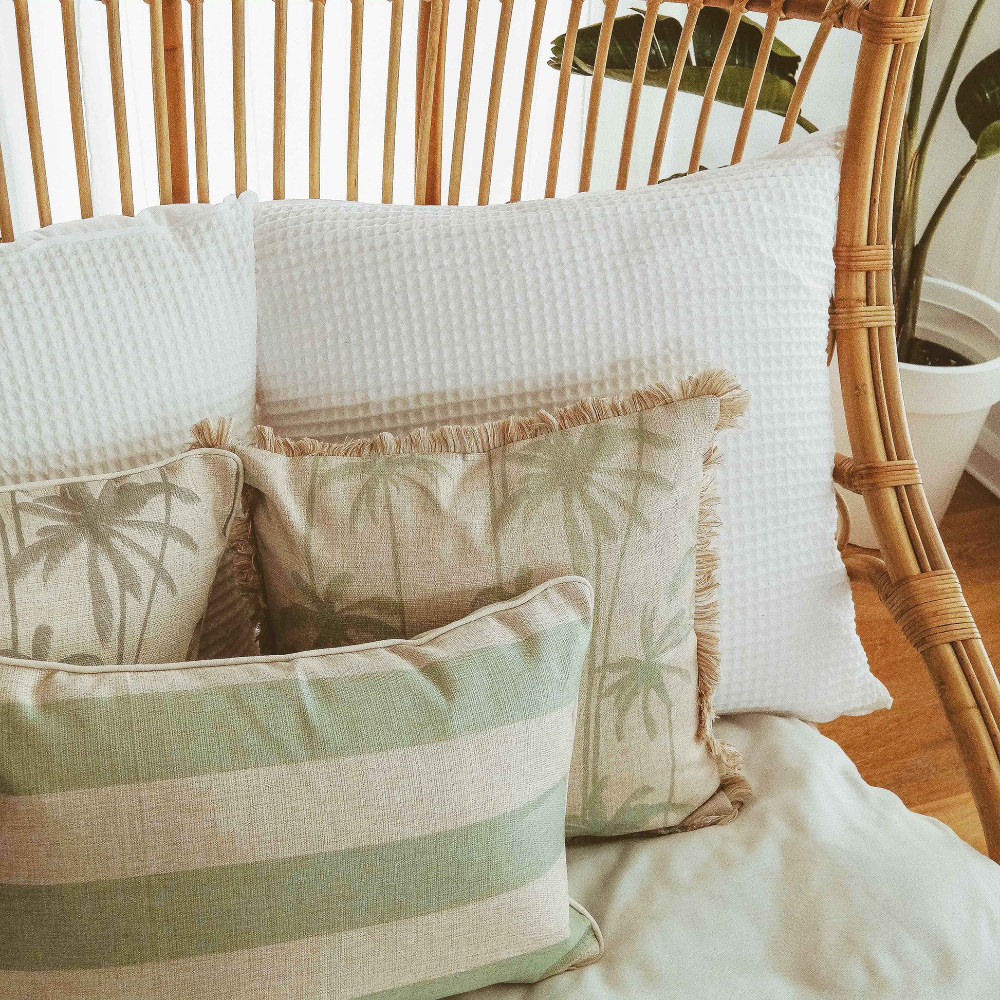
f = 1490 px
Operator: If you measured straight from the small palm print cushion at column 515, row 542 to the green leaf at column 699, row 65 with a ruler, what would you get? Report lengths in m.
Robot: 1.06
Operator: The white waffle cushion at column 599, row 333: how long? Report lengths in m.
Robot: 0.62
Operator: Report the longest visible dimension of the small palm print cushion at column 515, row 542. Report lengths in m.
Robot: 0.47
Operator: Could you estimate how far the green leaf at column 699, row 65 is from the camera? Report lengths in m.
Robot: 2.14
